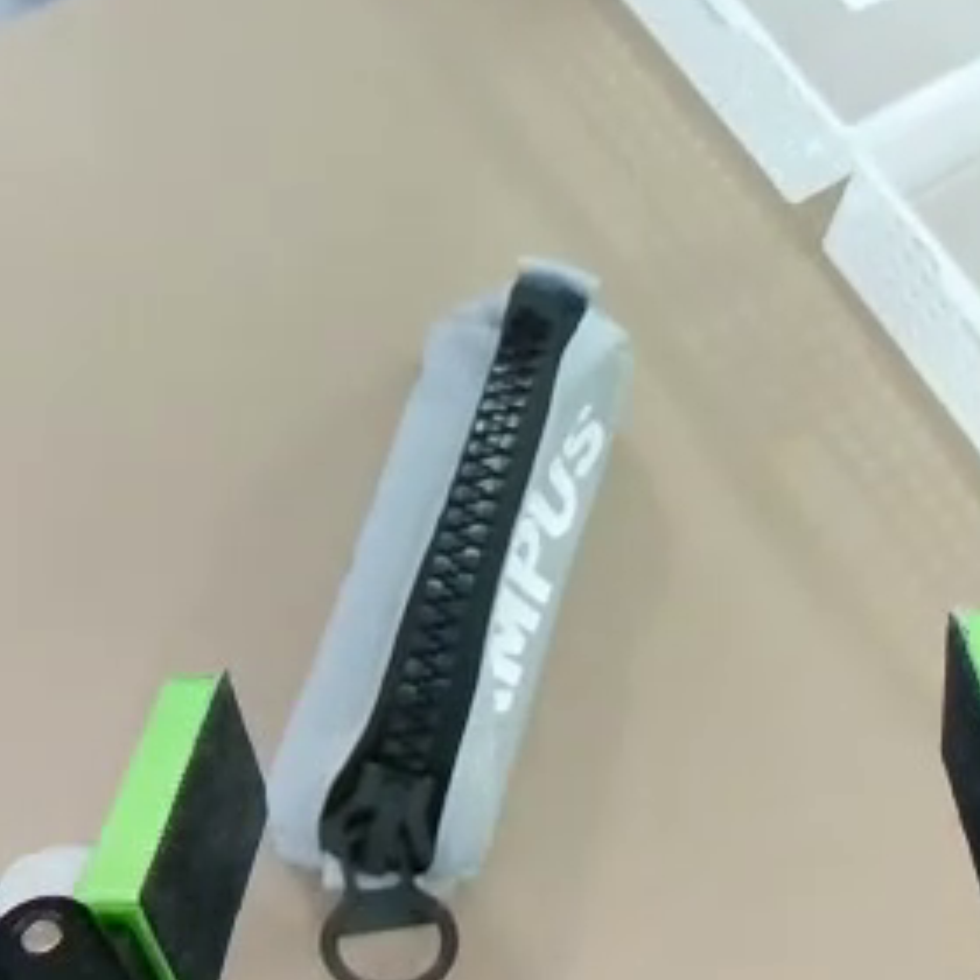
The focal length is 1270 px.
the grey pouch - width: 0.08 m
